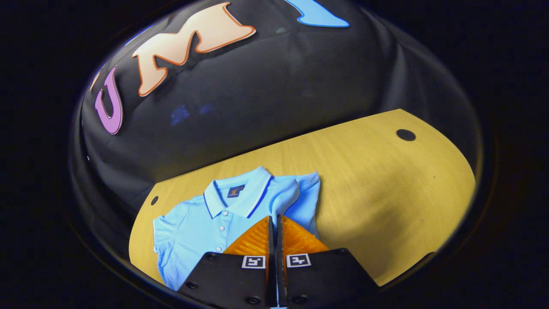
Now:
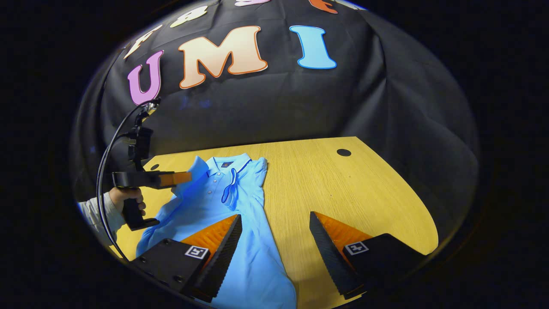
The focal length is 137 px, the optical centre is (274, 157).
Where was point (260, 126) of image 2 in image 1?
[273, 116]
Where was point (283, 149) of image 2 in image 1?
[319, 146]
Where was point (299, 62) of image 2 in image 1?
[300, 20]
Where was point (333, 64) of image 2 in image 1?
[345, 23]
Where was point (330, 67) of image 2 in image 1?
[343, 26]
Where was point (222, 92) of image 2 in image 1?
[197, 81]
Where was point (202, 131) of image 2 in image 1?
[191, 144]
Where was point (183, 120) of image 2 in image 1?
[163, 137]
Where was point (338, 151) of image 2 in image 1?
[398, 134]
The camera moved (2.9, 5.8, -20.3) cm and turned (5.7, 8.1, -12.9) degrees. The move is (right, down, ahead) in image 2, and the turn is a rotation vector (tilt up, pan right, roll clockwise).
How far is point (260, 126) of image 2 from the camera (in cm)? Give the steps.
Match in image 1: (273, 116)
Lens distortion: too large to triangulate
Depth by eye ≈ 54.5 cm
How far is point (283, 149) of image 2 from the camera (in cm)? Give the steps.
Match in image 1: (319, 146)
Lens distortion: small
With the camera's turn undone = (319, 146) rotated by (-5.7, -8.1, 12.9) degrees = (298, 168)
Shift in y = 168 − 149 = 19 px
Pixels from centre = 168 − 157 = 11 px
Depth = (focal length × move down − pixels from centre × move ahead) / shift = (137 × 5.8 − 11 × (-20.3)) / 19 = (794.6 − (-223.3)) / 19 = 1017.9 / 19 = 53.6 cm
